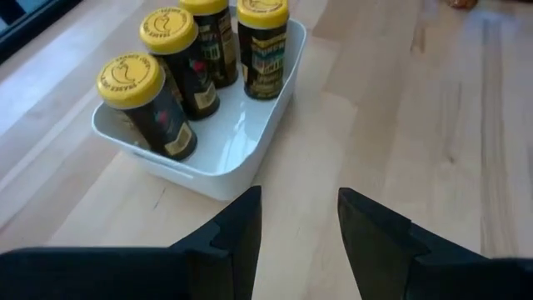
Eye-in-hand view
The width across the yellow lid at (130,79) works out to 0.05m.
The 3D distance between the yellow lid at (130,79) and the white tray at (211,163) comes to 0.12m.
By my estimate, the white tray is 0.29m from the camera.
